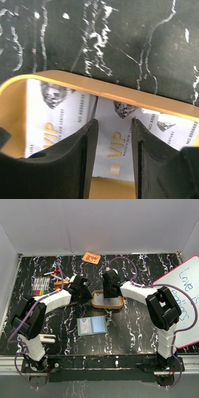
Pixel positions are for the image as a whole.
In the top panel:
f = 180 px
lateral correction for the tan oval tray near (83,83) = Left
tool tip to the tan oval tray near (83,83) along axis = 17 mm
